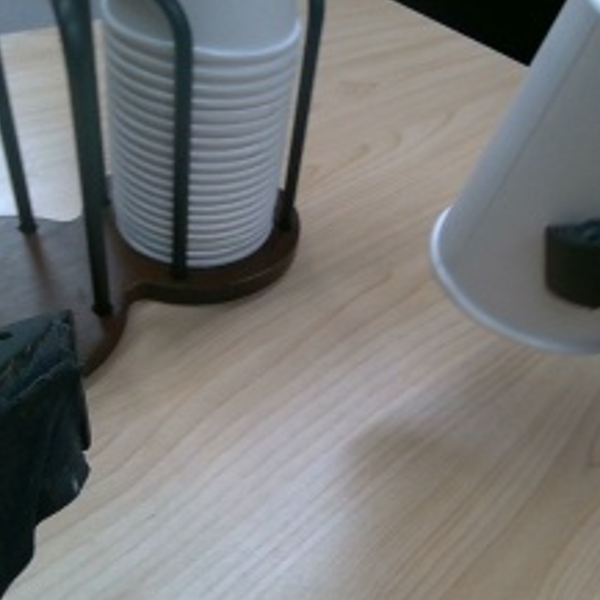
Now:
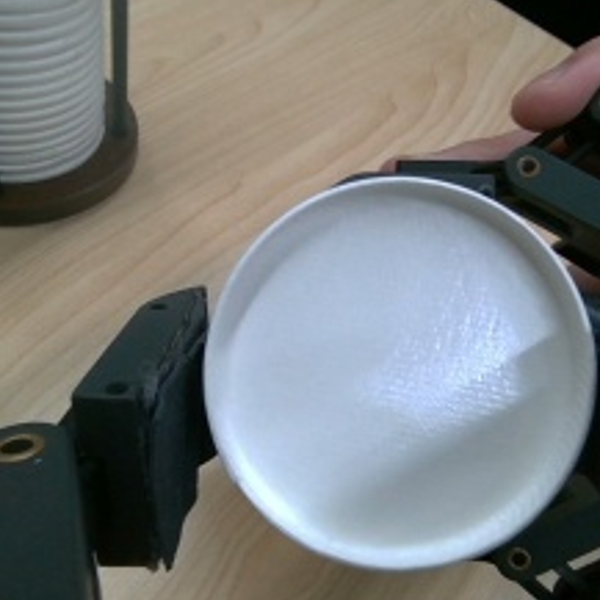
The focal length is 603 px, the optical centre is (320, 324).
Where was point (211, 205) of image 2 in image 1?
[364, 292]
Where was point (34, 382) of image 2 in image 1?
[211, 445]
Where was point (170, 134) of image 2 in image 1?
[325, 229]
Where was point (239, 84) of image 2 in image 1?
[384, 186]
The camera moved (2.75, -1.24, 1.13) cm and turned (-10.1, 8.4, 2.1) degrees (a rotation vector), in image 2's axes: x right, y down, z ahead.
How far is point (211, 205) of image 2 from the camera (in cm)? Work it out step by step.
In image 1: (364, 292)
Lens distortion: small
With the camera's turn undone = (364, 292) rotated by (10.1, -8.4, -2.1) degrees = (272, 183)
Disparity in x = 272 − 211 = 61 px
Pixels from centre = 272 − 320 = -48 px
Depth = (focal length × move right − pixels from centre × move ahead) ÷ disparity = (603 × 2.75 − (-48) × 1.13) ÷ 61 = (1658.25 − (-54.24)) ÷ 61 = 1712.49 ÷ 61 = 28.1 cm
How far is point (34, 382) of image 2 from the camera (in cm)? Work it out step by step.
In image 1: (211, 445)
Lens distortion: small
With the camera's turn undone = (211, 445) rotated by (10.1, -8.4, -2.1) degrees = (122, 345)
Disparity in x = 122 − 34 = 88 px
Pixels from centre = 122 − 320 = -198 px
Depth = (focal length × move right − pixels from centre × move ahead) ÷ disparity = (603 × 2.75 − (-198) × 1.13) ÷ 88 = (1658.25 − (-223.74)) ÷ 88 = 1881.99 ÷ 88 = 21.4 cm
